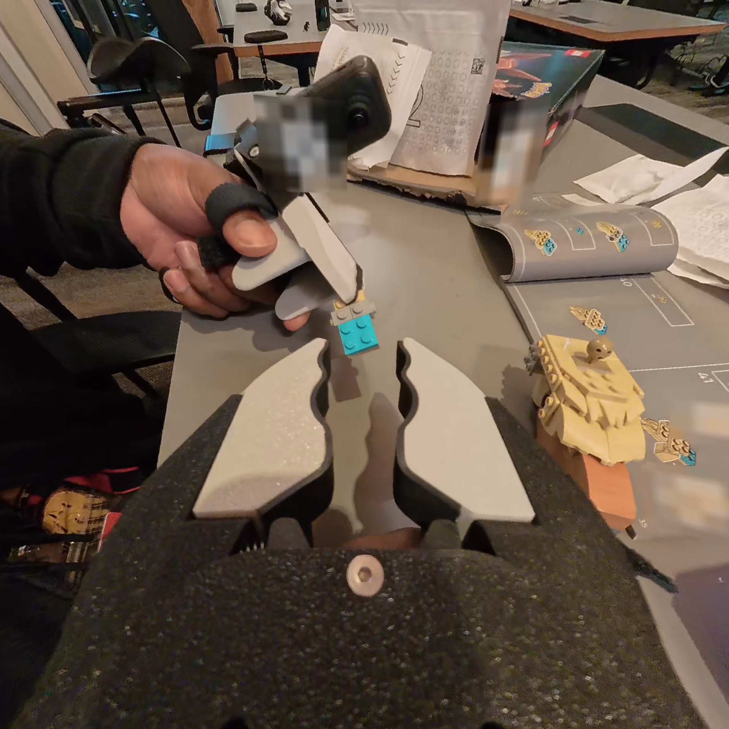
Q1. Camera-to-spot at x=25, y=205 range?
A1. 21.4 cm.

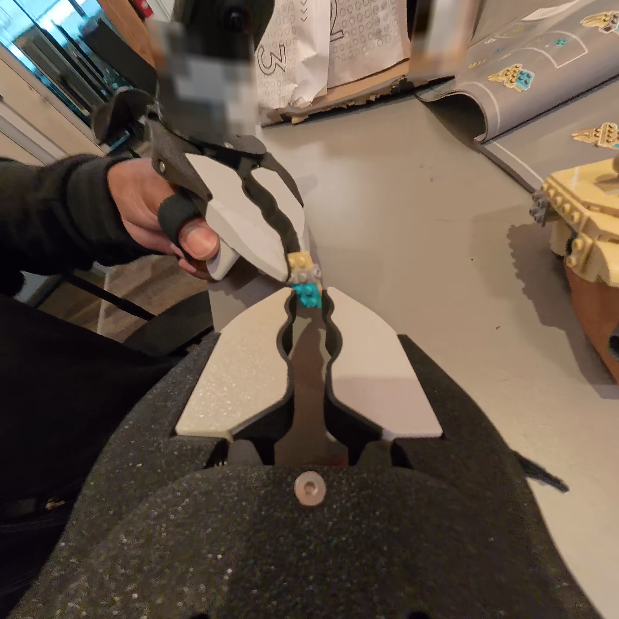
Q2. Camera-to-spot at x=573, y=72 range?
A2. 17.0 cm.

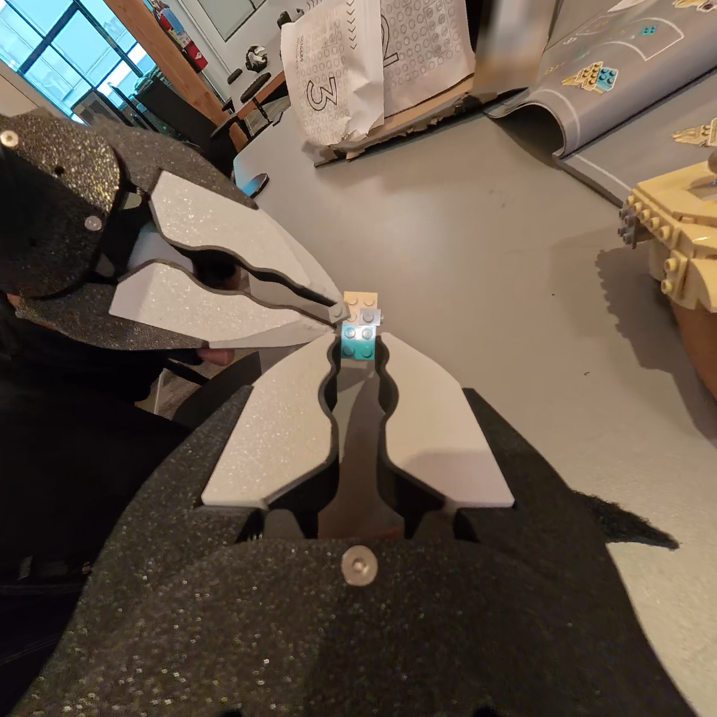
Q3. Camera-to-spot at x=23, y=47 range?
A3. 343.0 cm.

